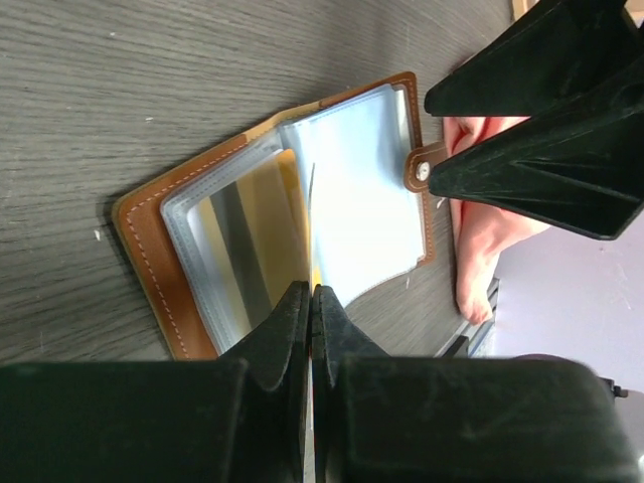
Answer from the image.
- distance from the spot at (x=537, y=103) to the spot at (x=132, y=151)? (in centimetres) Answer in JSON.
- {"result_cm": 19.7}
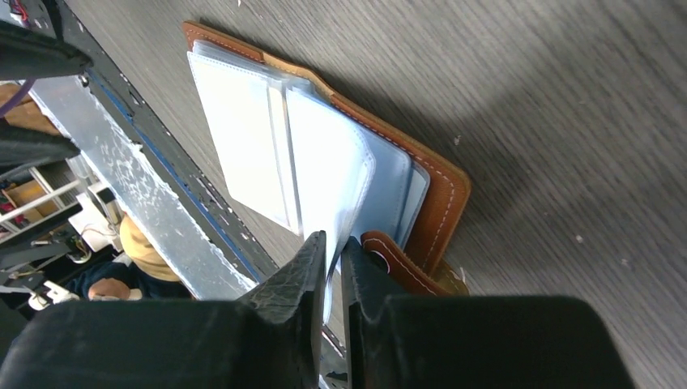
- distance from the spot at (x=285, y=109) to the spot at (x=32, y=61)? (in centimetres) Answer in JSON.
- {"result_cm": 11.2}
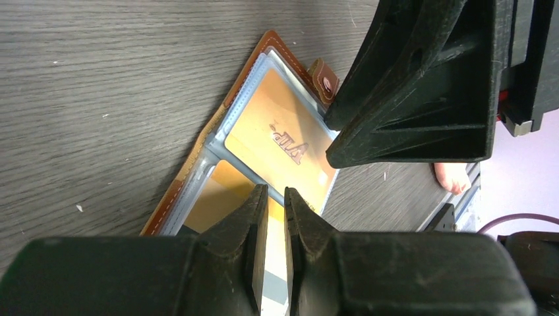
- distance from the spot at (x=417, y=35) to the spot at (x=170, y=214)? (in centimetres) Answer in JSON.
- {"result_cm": 12.3}
